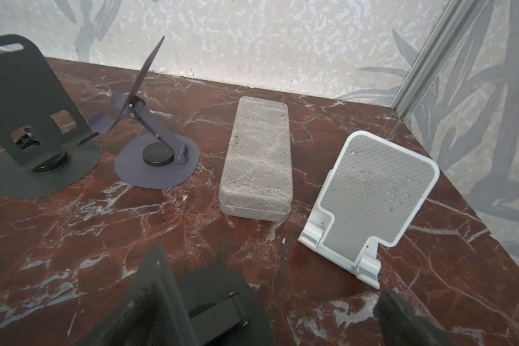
What's the camera depth reading for the purple stand at [157, 166]? Answer: 23.8cm.
What's the camera depth reading for the white stand at [376, 198]? Answer: 17.2cm.
What's the camera depth reading for the dark stand at [18, 114]? Answer: 16.9cm.
What's the camera depth reading for the grey case at [259, 163]? Answer: 21.9cm.
What's the camera depth reading for the black stand at [214, 285]? Answer: 17.1cm.
On which side, left or right, of the fingers is the purple stand at [157, 166]? Answer: Left.
